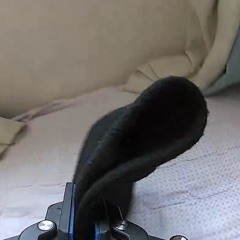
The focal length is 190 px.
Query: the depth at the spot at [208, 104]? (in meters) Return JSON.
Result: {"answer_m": 0.380}
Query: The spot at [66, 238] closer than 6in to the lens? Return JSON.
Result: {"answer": true}
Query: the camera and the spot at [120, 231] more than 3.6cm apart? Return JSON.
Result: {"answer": true}
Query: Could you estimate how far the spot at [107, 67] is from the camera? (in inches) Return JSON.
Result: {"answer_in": 21.9}
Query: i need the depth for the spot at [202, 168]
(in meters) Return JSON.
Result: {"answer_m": 0.267}
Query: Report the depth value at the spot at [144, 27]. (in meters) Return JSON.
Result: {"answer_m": 0.491}
